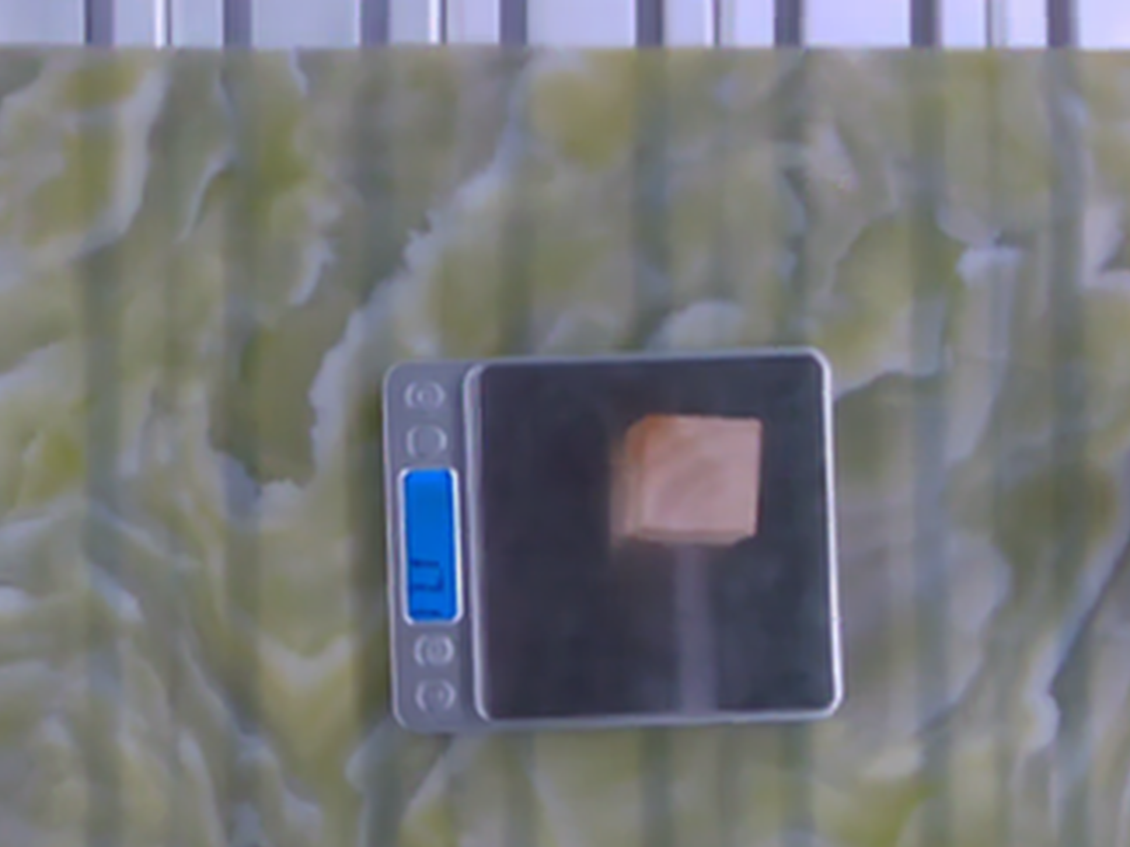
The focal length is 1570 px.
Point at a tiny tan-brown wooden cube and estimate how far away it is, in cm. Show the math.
Location: (688, 461)
Endpoints: (688, 416), (688, 542)
Span in the image = 542 - 416 = 126 px
Real span ~ 3.3 cm
Depth = focal length * real span / span in the image = 1570 * 3.3 / 126 = 41.1 cm
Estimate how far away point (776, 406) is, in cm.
44.5
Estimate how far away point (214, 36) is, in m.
0.461
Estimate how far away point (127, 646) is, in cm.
45.6
